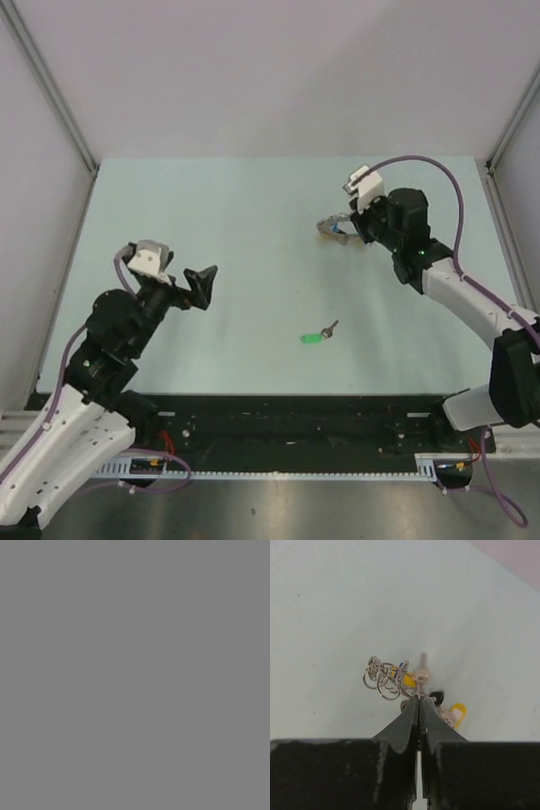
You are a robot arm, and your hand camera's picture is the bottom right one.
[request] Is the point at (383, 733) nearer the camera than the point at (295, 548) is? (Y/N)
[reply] Y
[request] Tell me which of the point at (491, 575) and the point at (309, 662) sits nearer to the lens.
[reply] The point at (309, 662)
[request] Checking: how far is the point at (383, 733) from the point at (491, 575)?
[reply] ~43.2 cm
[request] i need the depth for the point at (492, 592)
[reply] ~40.5 cm
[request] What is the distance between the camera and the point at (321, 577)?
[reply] ~36.2 cm
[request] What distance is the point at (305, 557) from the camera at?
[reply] ~36.8 cm
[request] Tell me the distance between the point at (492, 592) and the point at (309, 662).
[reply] ~34.1 cm
